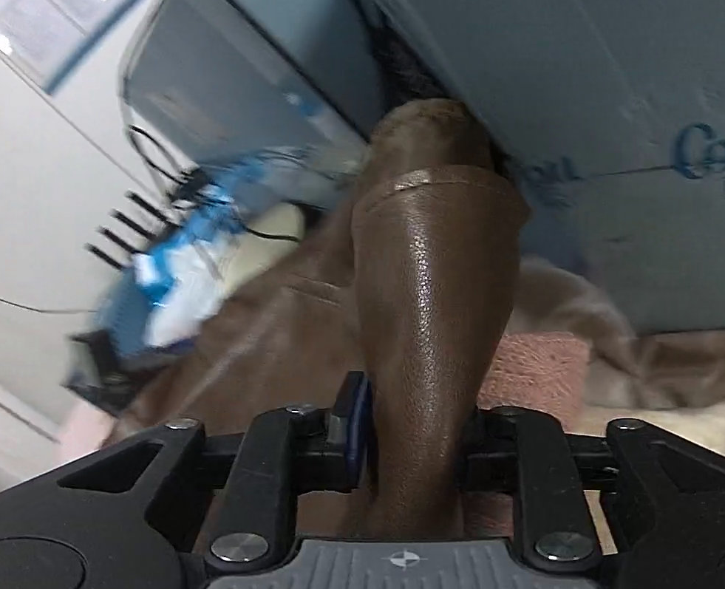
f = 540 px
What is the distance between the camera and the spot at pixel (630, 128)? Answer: 131 mm
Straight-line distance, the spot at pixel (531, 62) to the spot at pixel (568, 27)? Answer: 17 mm
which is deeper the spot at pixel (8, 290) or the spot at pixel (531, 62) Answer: The spot at pixel (8, 290)
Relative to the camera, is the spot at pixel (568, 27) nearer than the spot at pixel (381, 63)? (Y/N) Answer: Y
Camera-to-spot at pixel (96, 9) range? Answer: 1615 mm
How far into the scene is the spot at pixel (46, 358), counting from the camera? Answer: 1732 mm
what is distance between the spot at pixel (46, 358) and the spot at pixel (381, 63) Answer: 1923 mm
